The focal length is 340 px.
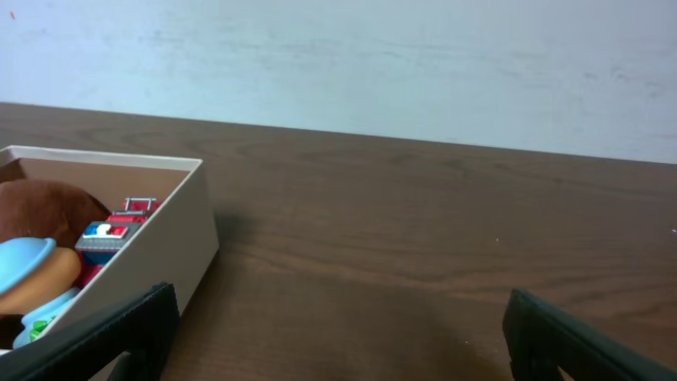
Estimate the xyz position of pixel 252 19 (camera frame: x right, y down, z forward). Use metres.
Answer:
(-0.130, -0.266, 0.535)

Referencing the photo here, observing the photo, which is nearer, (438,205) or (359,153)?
(438,205)

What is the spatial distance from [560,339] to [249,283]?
278 millimetres

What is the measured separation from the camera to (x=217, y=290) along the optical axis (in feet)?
1.004

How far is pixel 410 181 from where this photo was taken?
479 millimetres

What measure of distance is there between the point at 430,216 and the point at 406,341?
17.5cm

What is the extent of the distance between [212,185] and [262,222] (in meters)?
0.109

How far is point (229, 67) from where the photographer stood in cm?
58.0

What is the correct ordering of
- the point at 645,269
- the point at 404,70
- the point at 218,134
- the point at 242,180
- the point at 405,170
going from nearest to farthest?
the point at 645,269
the point at 242,180
the point at 405,170
the point at 404,70
the point at 218,134

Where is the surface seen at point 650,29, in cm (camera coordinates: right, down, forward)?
(42.9, -21.8, 46.5)

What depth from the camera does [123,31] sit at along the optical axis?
57.8 cm

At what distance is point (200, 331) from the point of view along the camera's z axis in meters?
0.270

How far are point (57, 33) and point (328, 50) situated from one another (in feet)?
1.593

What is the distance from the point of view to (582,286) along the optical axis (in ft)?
1.064

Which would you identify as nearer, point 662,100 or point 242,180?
point 242,180

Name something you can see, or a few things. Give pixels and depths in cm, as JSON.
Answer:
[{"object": "pale wall", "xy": [423, 64], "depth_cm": 53.0}]

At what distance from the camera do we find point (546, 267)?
0.344 metres

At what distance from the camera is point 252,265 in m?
0.334
